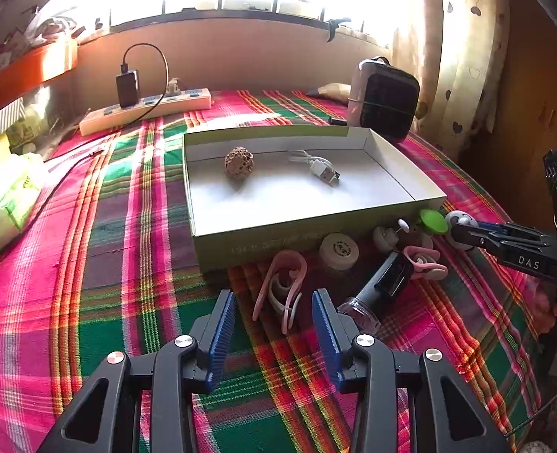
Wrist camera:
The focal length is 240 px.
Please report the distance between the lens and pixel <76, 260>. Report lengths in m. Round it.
0.14
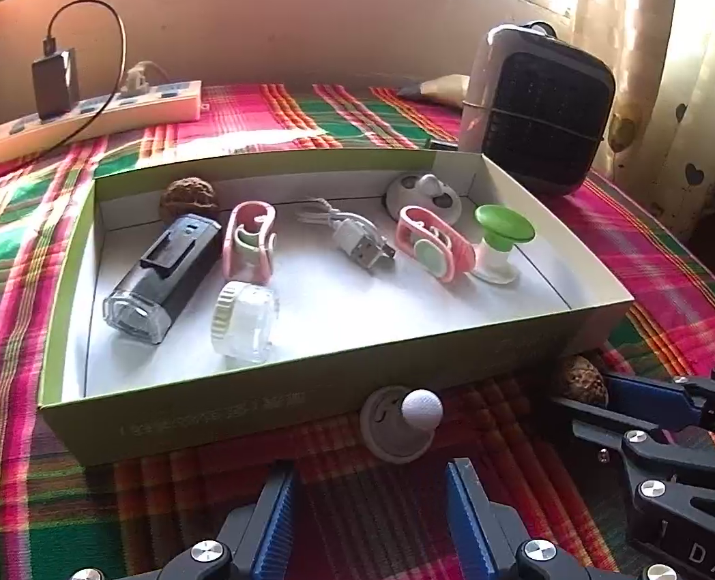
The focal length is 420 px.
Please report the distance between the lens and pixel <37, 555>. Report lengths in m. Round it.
0.08
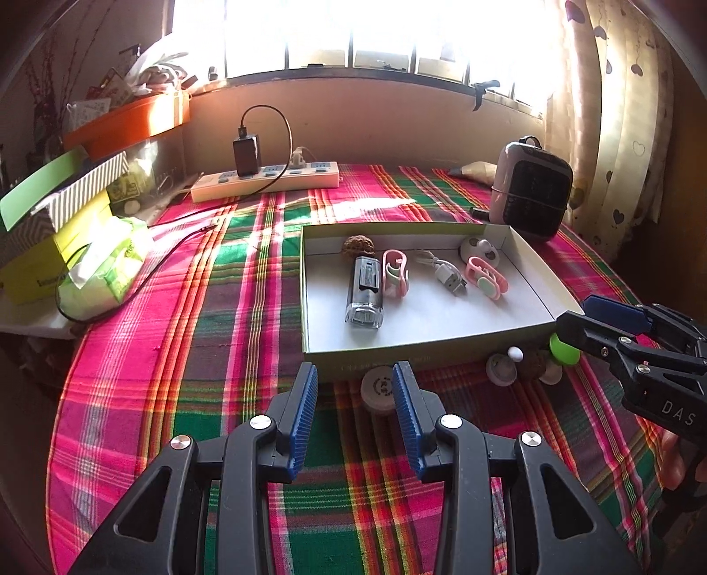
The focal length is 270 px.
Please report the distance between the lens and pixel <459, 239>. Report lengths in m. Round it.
0.28
